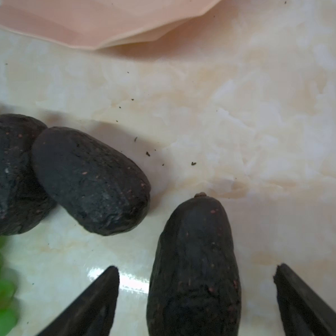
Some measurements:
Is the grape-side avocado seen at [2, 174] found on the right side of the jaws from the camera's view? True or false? false
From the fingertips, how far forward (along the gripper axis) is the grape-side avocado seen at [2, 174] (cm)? Ignoring sideways offset, the grape-side avocado seen at [2, 174] is ahead of the fingertips along the approach axis by 5.0 cm.
